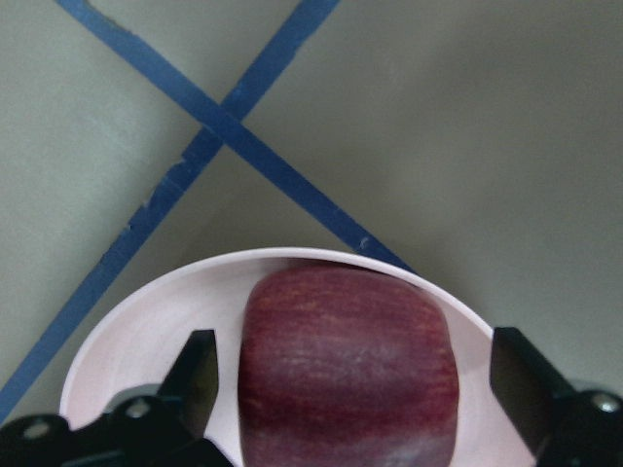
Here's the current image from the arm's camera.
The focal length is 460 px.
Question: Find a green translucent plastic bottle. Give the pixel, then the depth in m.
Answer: This photo doesn't show any green translucent plastic bottle.

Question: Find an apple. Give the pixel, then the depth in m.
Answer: 350,369, 0.121 m

